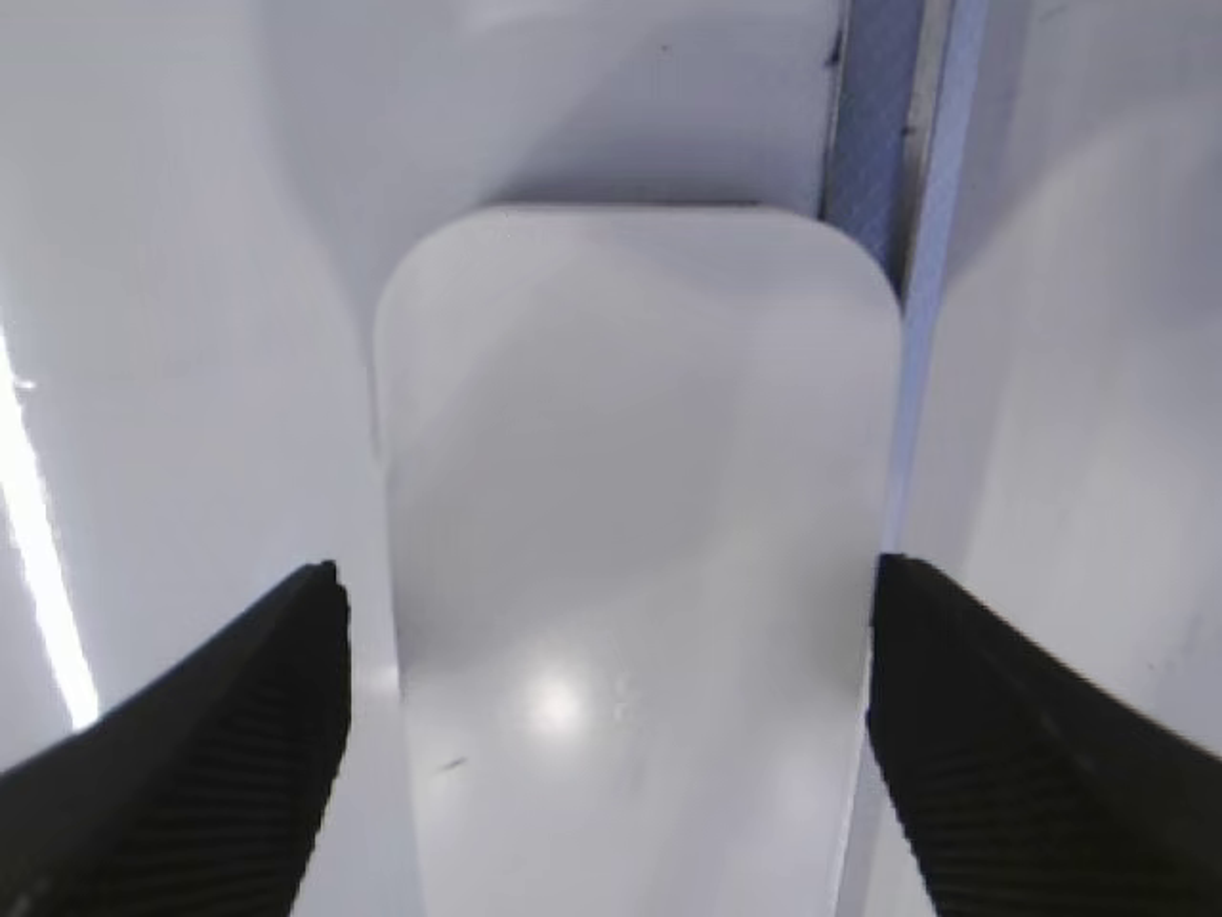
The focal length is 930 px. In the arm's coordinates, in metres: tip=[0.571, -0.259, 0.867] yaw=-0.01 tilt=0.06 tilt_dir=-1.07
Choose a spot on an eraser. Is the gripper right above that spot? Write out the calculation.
Eraser: pixel (631, 423)
Going straight down, the gripper lands at: (604, 594)
Gap right in the image ≈ 0.004 m
Gap up in the image ≈ 0.024 m
Image right, in the arm's axes = (cos(yaw), sin(yaw)) = (cos(-0.01), sin(-0.01)) = (1.000, -0.010)
Image up, in the arm's axes = (-sin(yaw), cos(yaw)) = (0.010, 1.000)
Move = gap right × image right + gap up × image up = 0.004 × (1.000, -0.010) + 0.024 × (0.010, 1.000) = (0.004, 0.024) m
New position = tip + move = (0.571, -0.259) + (0.004, 0.024) = (0.575, -0.235) m
Length of the move = √(0.004² + 0.024²) = 0.024 m
Lined up (within 0.02 m)? 0.024 ≥ 0.02, so no
